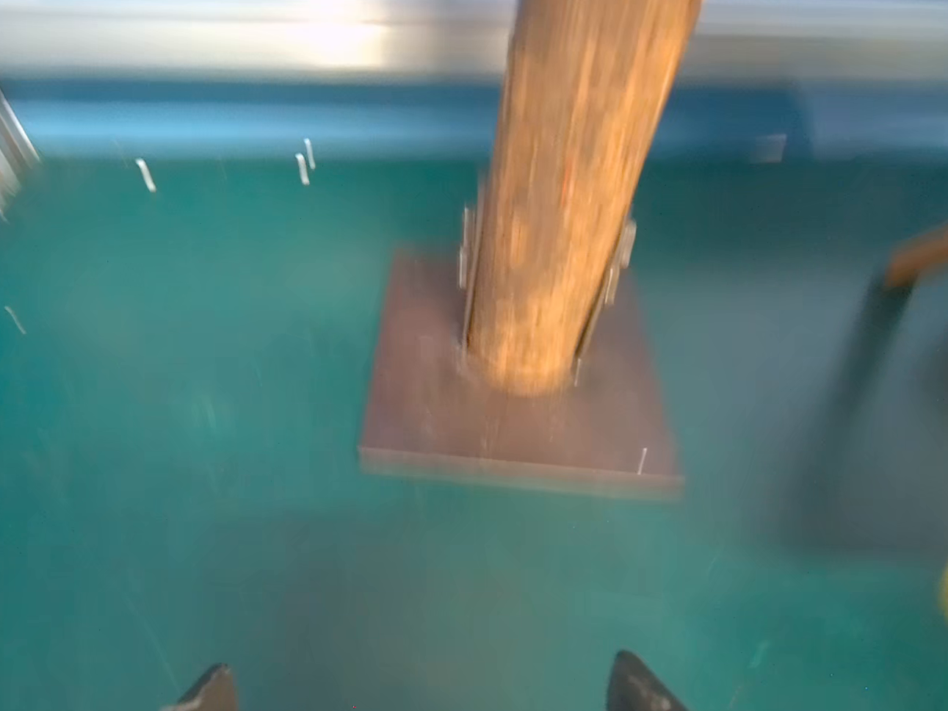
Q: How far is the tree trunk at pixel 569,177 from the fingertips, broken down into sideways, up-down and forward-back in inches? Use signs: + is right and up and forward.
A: (+1.9, +2.9, +4.2)
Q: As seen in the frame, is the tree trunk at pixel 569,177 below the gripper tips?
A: no
